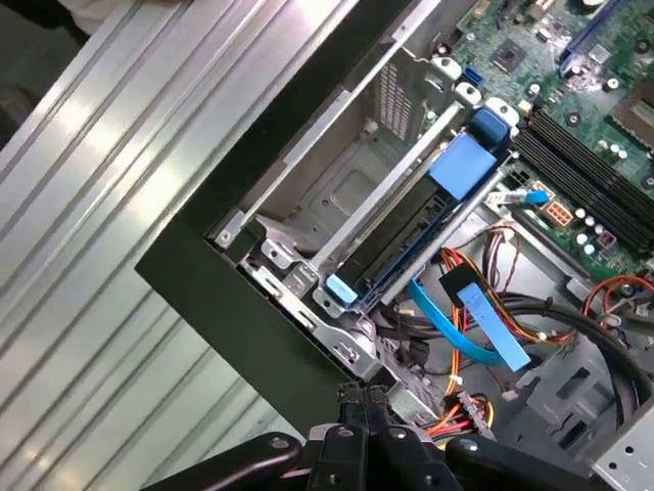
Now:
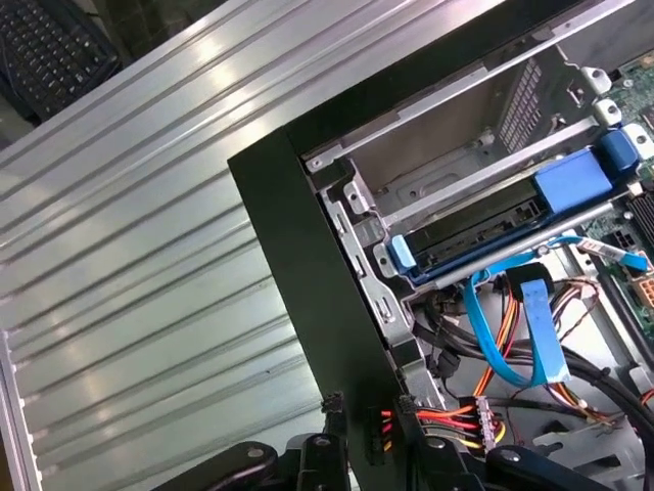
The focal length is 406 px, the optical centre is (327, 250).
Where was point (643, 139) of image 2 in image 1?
[505, 109]
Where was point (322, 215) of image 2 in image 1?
[251, 287]
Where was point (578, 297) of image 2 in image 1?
[503, 241]
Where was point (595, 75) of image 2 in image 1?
[444, 64]
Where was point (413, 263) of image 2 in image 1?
[354, 296]
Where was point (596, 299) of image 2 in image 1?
[518, 235]
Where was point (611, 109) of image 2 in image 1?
[470, 91]
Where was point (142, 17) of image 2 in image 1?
out of view
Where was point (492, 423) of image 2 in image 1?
[480, 412]
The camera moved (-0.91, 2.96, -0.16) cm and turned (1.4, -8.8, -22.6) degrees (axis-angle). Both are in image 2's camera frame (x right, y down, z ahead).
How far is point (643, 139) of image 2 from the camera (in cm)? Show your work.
Match in image 1: (505, 109)
Lens distortion: small
With the camera's turn undone = (505, 109) rotated by (-1.4, 8.8, 22.6) degrees = (626, 206)
Disparity in y = 206 - 139 = 67 px
Pixels from centre = 206 - 250 = -44 px
Depth = (focal length × move down - pixels from centre × move ahead) / disparity = (406 × 2.96 - (-44) × (-0.16)) / 67 = (1201.76 - 7.04) / 67 = 1194.72 / 67 = 17.8 cm
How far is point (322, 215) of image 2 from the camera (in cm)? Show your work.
Match in image 1: (251, 287)
Lens distortion: small
With the camera's turn undone = (251, 287) rotated by (-1.4, 8.8, 22.6) degrees = (302, 276)
Disparity in y = 276 - 215 = 61 px
Pixels from centre = 276 - 250 = 26 px
Depth = (focal length × move down - pixels from centre × move ahead) / disparity = (406 × 2.96 - 26 × (-0.16)) / 61 = (1201.76 - (-4.16)) / 61 = 1205.92 / 61 = 19.8 cm
